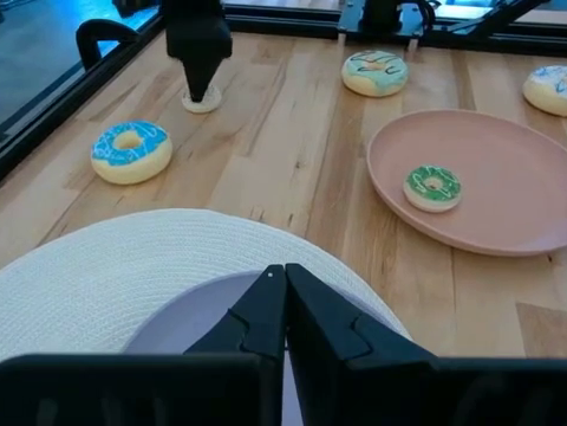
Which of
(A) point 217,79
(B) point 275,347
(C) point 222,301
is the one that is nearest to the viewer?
(B) point 275,347

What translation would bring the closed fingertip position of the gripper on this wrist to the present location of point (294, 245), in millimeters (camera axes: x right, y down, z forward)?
(8, 7, 216)

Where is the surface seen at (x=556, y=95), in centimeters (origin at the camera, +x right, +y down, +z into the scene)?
(31.1, -13.4, 46.2)

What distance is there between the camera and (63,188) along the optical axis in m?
0.372

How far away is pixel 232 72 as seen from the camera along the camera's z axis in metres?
0.544

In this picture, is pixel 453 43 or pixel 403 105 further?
pixel 453 43

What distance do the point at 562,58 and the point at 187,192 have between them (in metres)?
0.570

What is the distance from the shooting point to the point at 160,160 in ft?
1.247

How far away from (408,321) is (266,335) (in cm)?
24.5

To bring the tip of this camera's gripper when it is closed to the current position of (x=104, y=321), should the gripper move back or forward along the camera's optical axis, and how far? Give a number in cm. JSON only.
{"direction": "forward", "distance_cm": 16.2}

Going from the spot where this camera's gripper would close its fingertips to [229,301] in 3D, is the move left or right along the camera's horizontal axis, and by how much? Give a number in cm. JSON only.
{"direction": "left", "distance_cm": 4.0}

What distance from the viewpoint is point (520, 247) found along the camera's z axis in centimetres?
31.9

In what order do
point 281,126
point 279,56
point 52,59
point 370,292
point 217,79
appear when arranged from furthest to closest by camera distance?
point 52,59 > point 279,56 > point 217,79 > point 281,126 > point 370,292

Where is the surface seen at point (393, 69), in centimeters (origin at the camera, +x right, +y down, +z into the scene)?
(13.8, -18.1, 49.6)

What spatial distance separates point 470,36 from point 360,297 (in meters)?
0.490

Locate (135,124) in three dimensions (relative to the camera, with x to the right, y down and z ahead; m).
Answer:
(-0.161, -0.095, 0.402)

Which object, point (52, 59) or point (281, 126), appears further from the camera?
point (52, 59)

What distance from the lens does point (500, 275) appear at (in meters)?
0.315

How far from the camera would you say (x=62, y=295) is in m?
0.285

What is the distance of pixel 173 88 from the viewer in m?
0.514

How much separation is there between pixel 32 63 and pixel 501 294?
3.056 m

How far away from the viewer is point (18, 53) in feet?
8.403

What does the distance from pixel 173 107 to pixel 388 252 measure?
0.322 meters

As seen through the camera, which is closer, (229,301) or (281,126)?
(229,301)

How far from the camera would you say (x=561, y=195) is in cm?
36.2

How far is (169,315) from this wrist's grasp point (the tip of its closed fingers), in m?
0.172

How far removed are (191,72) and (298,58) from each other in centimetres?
22.6
